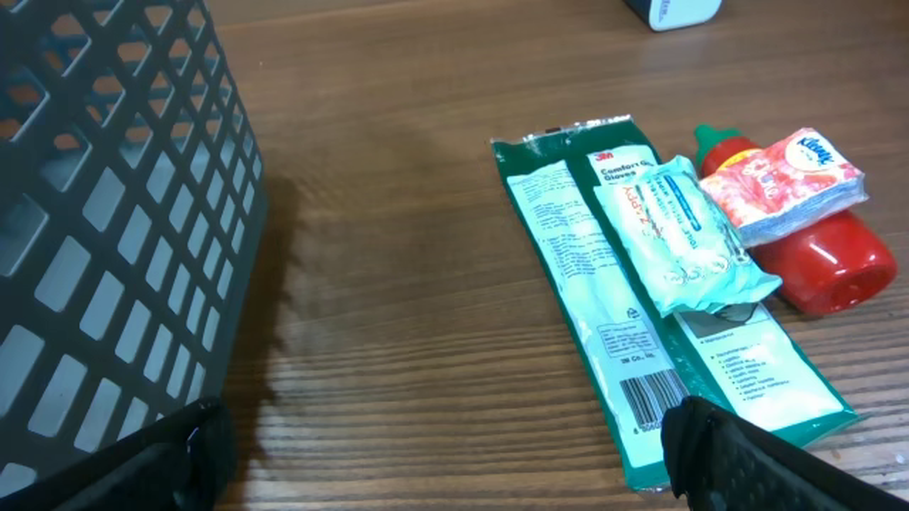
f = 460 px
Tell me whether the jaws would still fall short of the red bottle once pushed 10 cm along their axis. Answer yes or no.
yes
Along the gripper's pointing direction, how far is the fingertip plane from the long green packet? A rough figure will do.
Estimated 16 cm.
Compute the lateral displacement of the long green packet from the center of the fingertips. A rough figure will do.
It comes to 17 cm right.
